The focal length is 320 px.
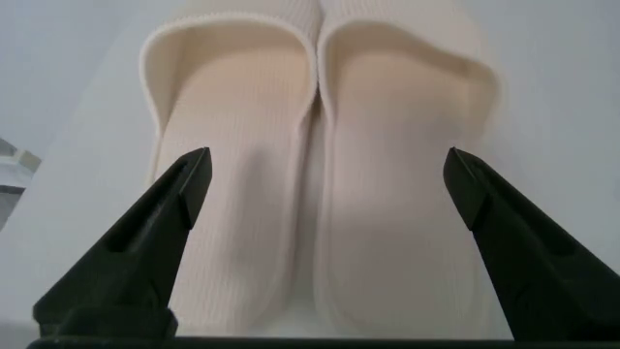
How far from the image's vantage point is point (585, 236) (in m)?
0.154

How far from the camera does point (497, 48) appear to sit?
0.219 m

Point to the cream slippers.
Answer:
(387, 194)

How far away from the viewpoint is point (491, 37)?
219 millimetres
